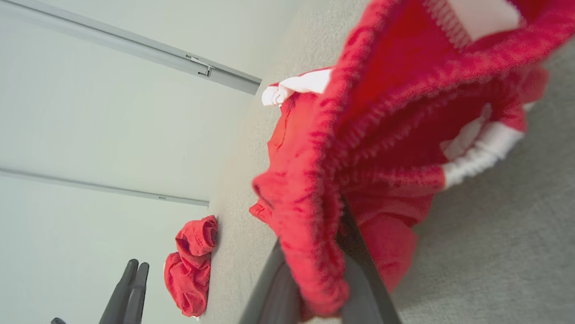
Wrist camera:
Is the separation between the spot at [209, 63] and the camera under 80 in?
yes
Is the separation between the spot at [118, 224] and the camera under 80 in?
yes
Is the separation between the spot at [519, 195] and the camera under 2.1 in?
no
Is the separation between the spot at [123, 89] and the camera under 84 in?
yes
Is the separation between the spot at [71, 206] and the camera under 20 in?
no
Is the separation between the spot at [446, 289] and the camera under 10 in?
yes
